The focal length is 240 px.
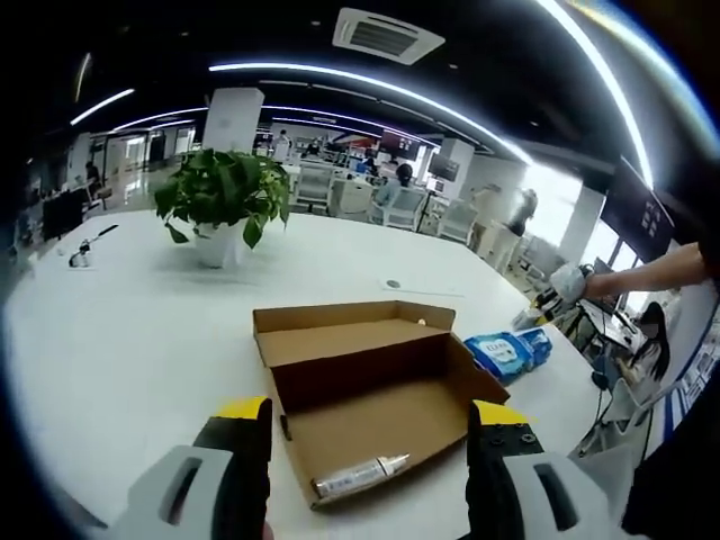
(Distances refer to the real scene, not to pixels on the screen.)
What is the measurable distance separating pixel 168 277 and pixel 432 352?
0.612 metres

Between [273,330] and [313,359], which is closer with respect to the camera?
[313,359]

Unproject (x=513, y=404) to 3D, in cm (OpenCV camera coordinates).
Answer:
(28.6, 22.2, 37.3)

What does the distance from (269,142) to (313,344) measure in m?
6.296

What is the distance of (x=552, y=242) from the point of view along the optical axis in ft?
11.349

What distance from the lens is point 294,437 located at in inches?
9.78

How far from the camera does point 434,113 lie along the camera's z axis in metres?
3.638

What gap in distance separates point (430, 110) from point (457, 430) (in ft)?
17.049

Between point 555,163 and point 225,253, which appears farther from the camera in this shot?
point 555,163

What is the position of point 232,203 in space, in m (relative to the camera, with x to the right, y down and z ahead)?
(-0.282, -0.184, 0.399)

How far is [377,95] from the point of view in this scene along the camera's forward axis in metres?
3.463

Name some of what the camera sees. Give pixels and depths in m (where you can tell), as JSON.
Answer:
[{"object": "white table", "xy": [124, 338]}, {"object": "white tube", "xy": [360, 475], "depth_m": 0.204}, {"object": "open brown cardboard shoe box", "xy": [371, 388], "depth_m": 0.348}, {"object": "blue wet-wipe pack", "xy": [509, 353], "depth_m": 0.448}, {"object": "potted green plant", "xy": [225, 197], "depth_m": 0.361}]

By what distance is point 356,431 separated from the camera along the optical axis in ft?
0.916

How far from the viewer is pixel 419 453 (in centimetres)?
26.4

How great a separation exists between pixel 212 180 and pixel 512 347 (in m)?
0.750

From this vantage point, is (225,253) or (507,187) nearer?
(225,253)

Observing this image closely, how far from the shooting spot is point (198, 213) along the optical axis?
14.47 inches

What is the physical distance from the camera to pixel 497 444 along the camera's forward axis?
6.4 centimetres
